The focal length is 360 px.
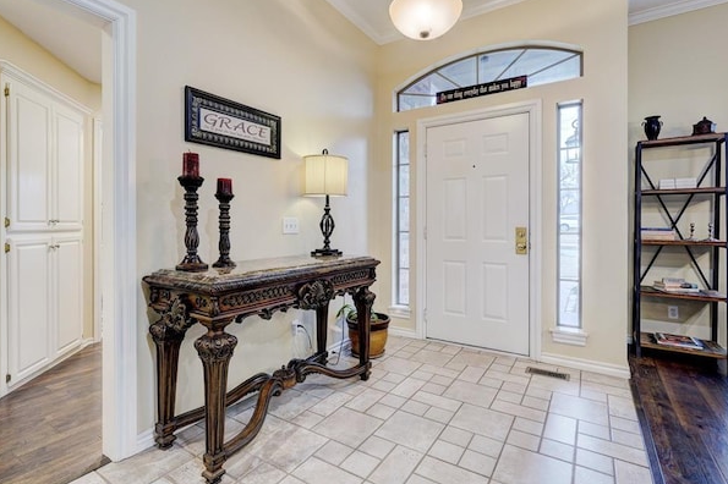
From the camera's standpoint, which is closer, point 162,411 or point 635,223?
point 162,411

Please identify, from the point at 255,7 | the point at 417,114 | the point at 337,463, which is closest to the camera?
the point at 337,463

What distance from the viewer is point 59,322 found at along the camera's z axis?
111 inches

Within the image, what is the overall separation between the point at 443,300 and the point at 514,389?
3.48 ft

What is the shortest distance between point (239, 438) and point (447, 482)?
0.98m

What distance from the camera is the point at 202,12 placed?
78.1 inches

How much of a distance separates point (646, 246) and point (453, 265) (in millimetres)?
1719

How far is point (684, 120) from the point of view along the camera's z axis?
3009 millimetres

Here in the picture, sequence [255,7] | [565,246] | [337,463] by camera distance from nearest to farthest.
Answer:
[337,463] < [255,7] < [565,246]

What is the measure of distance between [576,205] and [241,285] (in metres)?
2.56

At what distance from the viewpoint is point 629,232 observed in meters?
3.14

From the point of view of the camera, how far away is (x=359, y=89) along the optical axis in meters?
3.38

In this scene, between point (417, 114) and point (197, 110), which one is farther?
point (417, 114)

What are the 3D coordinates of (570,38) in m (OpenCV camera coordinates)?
(1.60, -1.58, 2.74)

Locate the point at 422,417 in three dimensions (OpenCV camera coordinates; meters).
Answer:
(0.34, 1.01, 2.07)

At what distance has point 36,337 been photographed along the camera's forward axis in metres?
2.55

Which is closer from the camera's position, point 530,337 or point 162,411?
point 162,411

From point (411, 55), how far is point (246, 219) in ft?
7.82

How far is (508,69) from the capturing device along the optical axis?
120 inches

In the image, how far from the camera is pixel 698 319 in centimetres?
305

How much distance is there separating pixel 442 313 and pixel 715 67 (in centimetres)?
304

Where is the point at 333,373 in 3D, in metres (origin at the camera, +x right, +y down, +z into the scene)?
(-0.20, 0.87, 2.38)

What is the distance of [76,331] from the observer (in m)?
3.05
